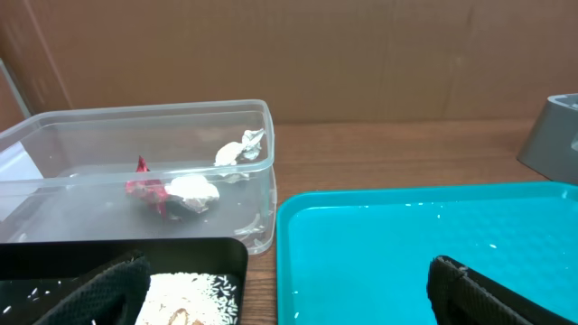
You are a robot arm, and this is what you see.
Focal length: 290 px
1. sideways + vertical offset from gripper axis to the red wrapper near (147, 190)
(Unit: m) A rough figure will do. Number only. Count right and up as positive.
-0.13, -0.07
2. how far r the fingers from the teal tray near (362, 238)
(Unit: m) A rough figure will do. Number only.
0.25
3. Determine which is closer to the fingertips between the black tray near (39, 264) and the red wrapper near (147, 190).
red wrapper
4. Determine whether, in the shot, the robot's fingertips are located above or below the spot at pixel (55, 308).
above
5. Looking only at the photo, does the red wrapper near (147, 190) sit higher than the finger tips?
yes
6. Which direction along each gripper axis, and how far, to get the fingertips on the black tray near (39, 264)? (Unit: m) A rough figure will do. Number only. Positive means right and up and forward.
-0.24, -0.14, 0.14
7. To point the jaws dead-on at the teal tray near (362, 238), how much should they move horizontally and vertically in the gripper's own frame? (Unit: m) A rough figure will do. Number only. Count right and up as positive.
0.08, -0.15
